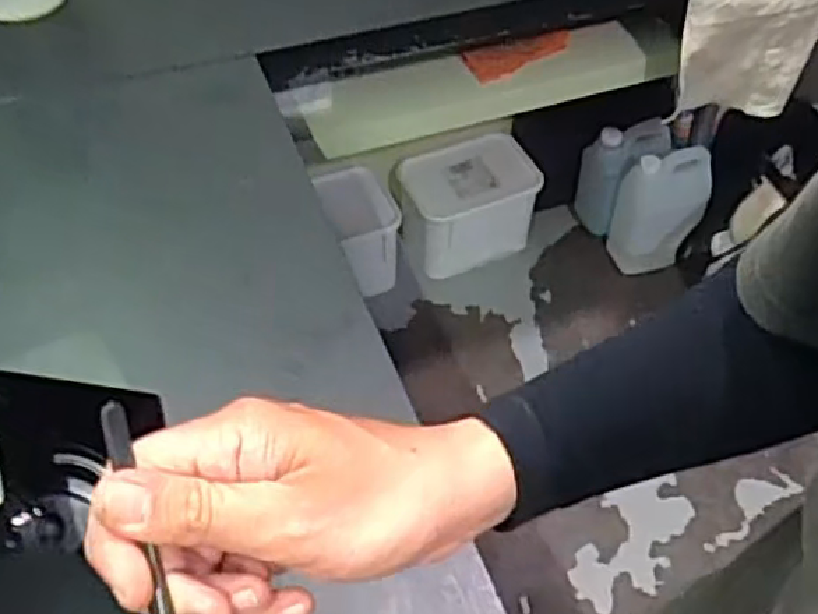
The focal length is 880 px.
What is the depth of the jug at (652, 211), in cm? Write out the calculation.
Edges: (674, 149), (640, 275)
True size ~ 27.4 cm
Size in the image = sqrt((674 - 640)**2 + (275 - 149)**2) = 131 px
Depth = focal length * true size / size in the image = 880 * 27.4 / 131 = 184.1 cm
